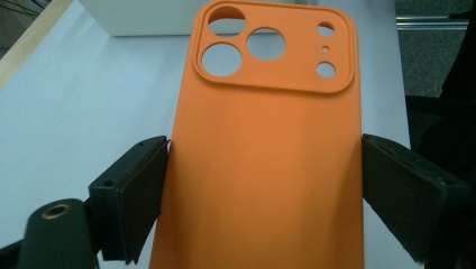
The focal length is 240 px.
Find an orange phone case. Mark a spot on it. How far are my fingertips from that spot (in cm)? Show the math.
Where the fingertips would meet: pixel (258, 150), depth ≈ 11.4 cm
Orange phone case: pixel (262, 198), depth ≈ 8.3 cm
Ahead = object depth - fingertip depth = 8.3 - 11.4 = -3.1 cm
Right of the fingertips ≈ -0.1 cm
Down from the fingertips ≈ 1.5 cm
Distance = √(ahead² + right² + down²) = √((-3.1)² + (-0.1)² + 1.5²) = 3.4 cm
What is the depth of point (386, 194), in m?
0.073
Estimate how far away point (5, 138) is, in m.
0.296
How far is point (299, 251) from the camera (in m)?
0.079
